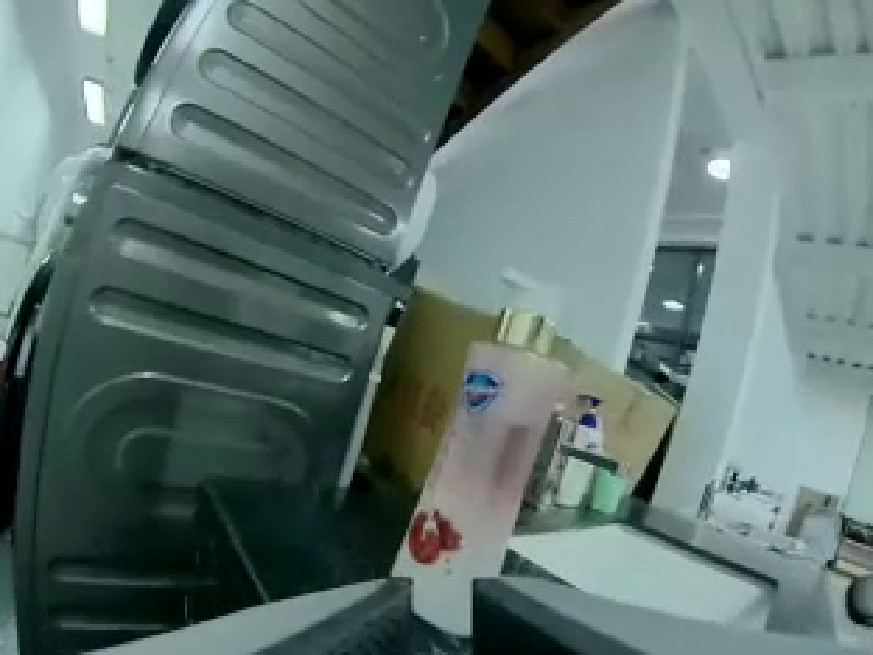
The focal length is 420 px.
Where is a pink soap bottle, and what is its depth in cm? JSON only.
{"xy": [471, 505], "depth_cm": 25.3}
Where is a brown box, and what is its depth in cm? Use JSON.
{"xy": [426, 362], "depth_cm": 93.9}
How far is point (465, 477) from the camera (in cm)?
25.6
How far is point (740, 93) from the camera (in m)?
1.521
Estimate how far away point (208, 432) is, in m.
0.588
